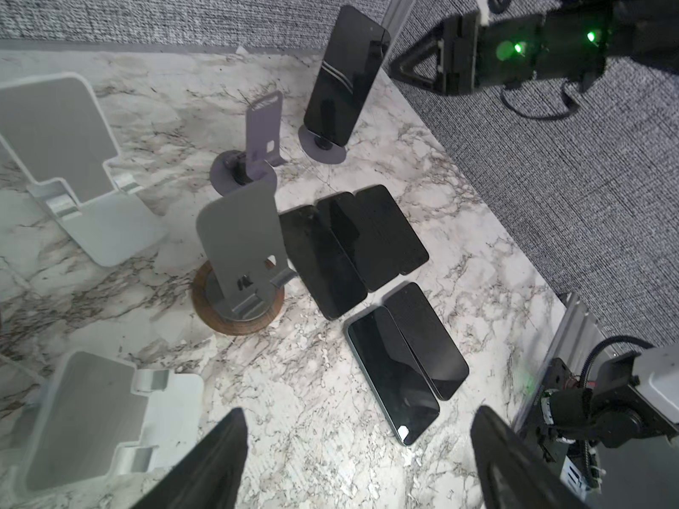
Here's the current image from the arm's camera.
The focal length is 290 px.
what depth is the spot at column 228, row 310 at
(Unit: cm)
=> The camera is 30.0 cm from the spot at column 228, row 310.
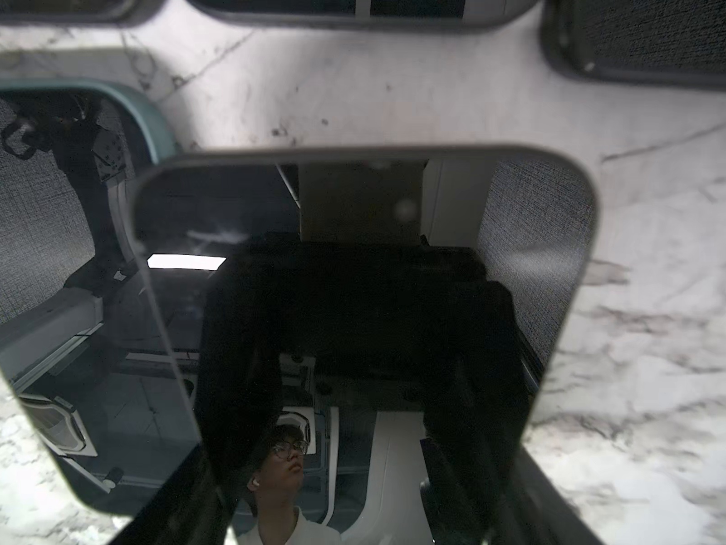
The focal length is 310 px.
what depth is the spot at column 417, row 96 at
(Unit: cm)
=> The camera is 6.4 cm from the spot at column 417, row 96.
